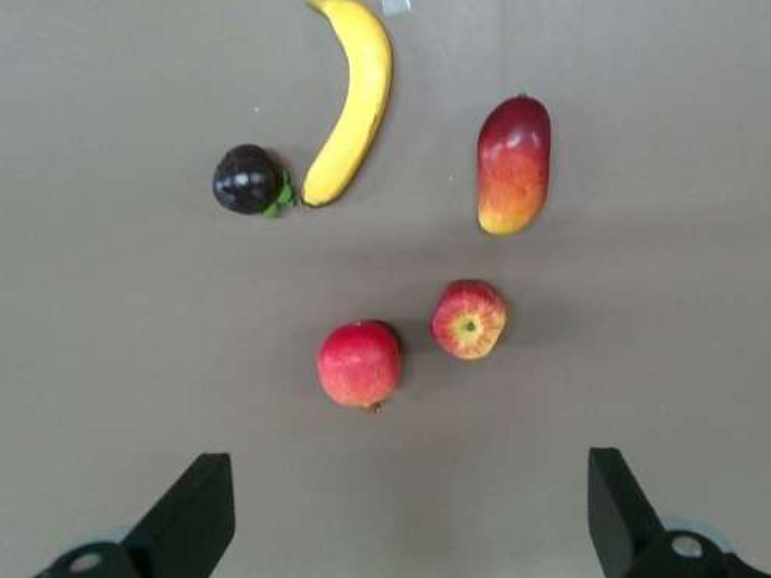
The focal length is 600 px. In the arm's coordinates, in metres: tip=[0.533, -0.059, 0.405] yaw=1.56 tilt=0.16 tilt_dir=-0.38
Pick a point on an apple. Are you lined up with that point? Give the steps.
Apple: at (470, 316)
Spot straight below the gripper: (466, 199)
Gap right in the image ~ 0.004 m
Gap up in the image ~ -0.094 m
Image right, in the arm's axes = (cos(yaw), sin(yaw)) = (cos(1.56), sin(1.56)) = (0.011, 1.000)
Image up, in the arm's axes = (-sin(yaw), cos(yaw)) = (-1.000, 0.011)
Move = gap right * image right + gap up * image up = 0.004 * (0.011, 1.000) + (-0.094) * (-1.000, 0.011) = (0.094, 0.003) m
Goal = tip + move = (0.533, -0.059) + (0.094, 0.003) = (0.627, -0.056) m
Length of the move = sqrt(0.094**2 + 0.003**2) = 0.094 m
Lined up (within 0.02 m)? 0.094 >= 0.02, so no
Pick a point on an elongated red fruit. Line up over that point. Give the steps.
Elongated red fruit: at (515, 137)
Spot straight below the gripper: (466, 199)
Gap right in the image ~ 0.043 m
Gap up in the image ~ 0.060 m
Image right, in the arm's axes = (cos(yaw), sin(yaw)) = (cos(1.56), sin(1.56)) = (0.011, 1.000)
Image up, in the arm's axes = (-sin(yaw), cos(yaw)) = (-1.000, 0.011)
Move = gap right * image right + gap up * image up = 0.043 * (0.011, 1.000) + 0.060 * (-1.000, 0.011) = (-0.060, 0.044) m
Goal = tip + move = (0.533, -0.059) + (-0.060, 0.044) = (0.473, -0.015) m
Length of the move = sqrt((-0.060)**2 + 0.044**2) = 0.074 m
Lined up before moving (within 0.02 m)? 0.074 >= 0.02, so no
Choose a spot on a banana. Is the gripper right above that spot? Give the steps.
Banana: at (359, 31)
Spot straight below the gripper: (466, 199)
Gap right in the image ~ -0.087 m
Gap up in the image ~ 0.151 m
Image right, in the arm's axes = (cos(yaw), sin(yaw)) = (cos(1.56), sin(1.56)) = (0.011, 1.000)
Image up, in the arm's axes = (-sin(yaw), cos(yaw)) = (-1.000, 0.011)
Move = gap right * image right + gap up * image up = -0.087 * (0.011, 1.000) + 0.151 * (-1.000, 0.011) = (-0.152, -0.085) m
Goal = tip + move = (0.533, -0.059) + (-0.152, -0.085) = (0.381, -0.144) m
Length of the move = sqrt((-0.152)**2 + (-0.085)**2) = 0.174 m
Lined up (within 0.02 m)? 0.174 >= 0.02, so no
